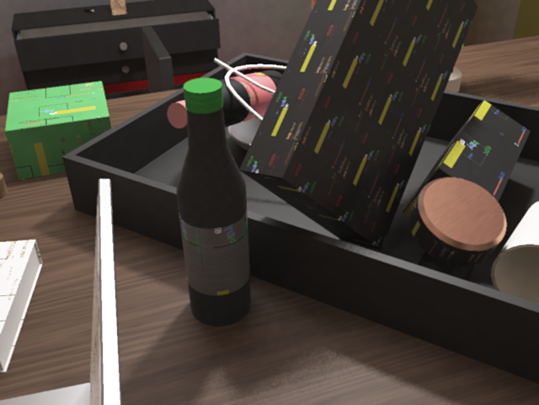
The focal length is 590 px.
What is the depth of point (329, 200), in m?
0.555
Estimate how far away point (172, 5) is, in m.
2.346
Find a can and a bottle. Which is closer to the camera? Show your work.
Can: at (456, 221), depth ~ 53.9 cm
Bottle: at (213, 213), depth ~ 48.8 cm
Compare the depths: 48.8 < 53.9
Answer: bottle
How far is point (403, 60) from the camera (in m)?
0.599
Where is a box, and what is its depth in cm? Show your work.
Pixel: (53, 126)
Edges: (7, 137), (110, 120)
Size in the image = sqrt((110 - 7)**2 + (137 - 120)**2) = 104 px
Actual size ~ 13.0 cm
Depth = focal length * actual size / size in the image = 590 * 13.0 / 104 = 73.8 cm
